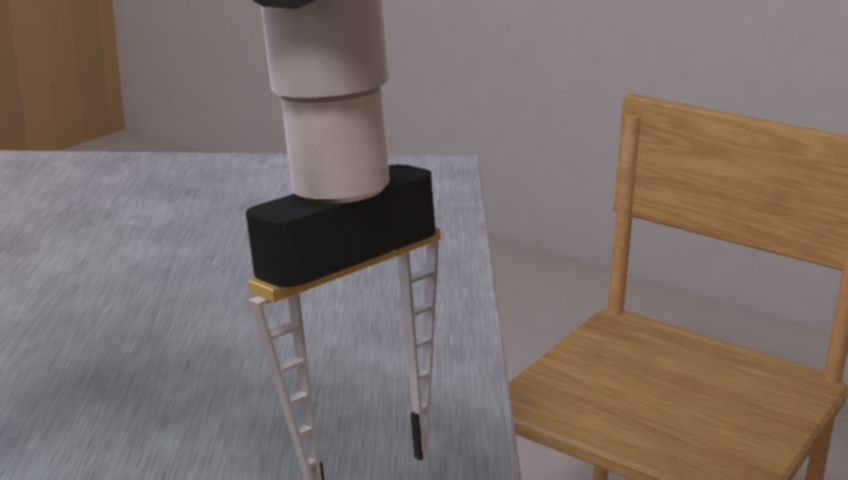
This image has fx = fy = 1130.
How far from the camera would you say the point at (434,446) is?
~74.7 cm
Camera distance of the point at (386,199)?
~48.8 cm
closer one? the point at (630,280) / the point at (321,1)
the point at (321,1)
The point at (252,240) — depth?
~47.1 cm
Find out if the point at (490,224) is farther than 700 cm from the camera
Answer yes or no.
no
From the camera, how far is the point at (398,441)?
~75.2 cm
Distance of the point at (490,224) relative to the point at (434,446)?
~269.4 cm
